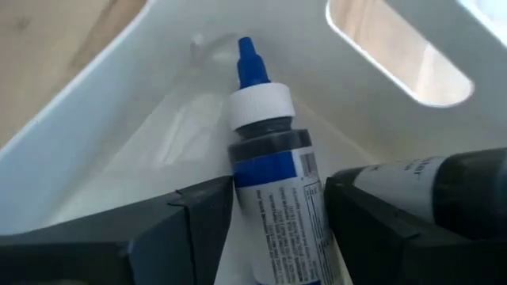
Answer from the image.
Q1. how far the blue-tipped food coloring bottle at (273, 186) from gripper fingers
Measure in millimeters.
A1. 19 mm.

